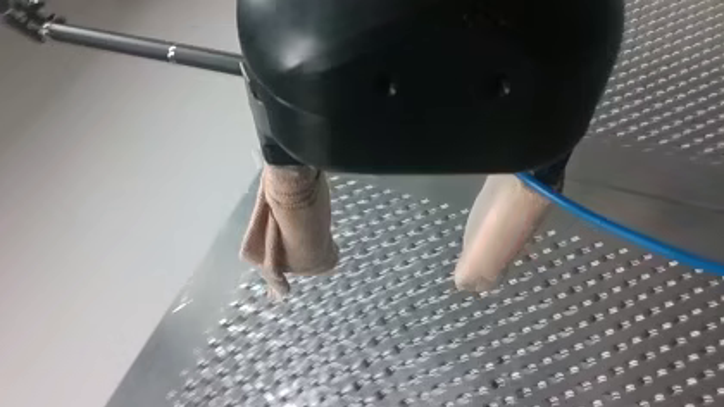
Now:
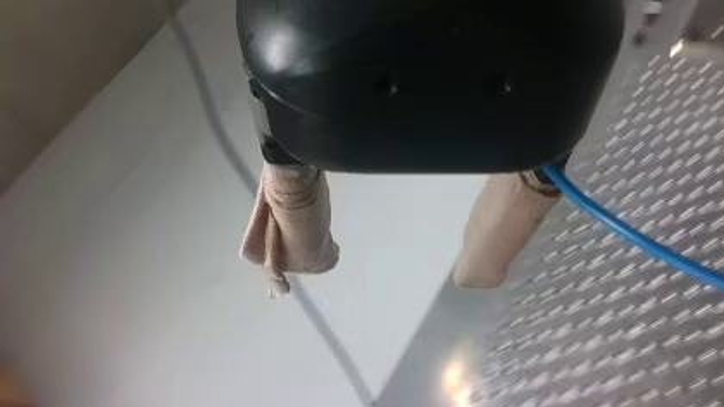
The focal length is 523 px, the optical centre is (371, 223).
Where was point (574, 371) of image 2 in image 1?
out of view
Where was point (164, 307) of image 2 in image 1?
out of view
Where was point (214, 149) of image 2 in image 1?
out of view
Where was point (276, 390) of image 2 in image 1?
out of view
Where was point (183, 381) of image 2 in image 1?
out of view
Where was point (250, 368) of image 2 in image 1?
out of view
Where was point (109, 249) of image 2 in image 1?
out of view
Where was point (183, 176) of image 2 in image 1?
out of view
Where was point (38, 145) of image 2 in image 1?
out of view
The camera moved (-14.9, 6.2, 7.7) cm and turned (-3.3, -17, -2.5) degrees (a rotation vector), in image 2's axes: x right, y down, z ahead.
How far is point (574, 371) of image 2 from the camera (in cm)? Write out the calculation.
Match in image 1: out of view, so can't triangulate
Depth by eye ~ 34.3 cm
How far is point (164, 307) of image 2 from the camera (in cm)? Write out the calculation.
Match in image 1: out of view, so can't triangulate
Depth by eye ~ 137.9 cm
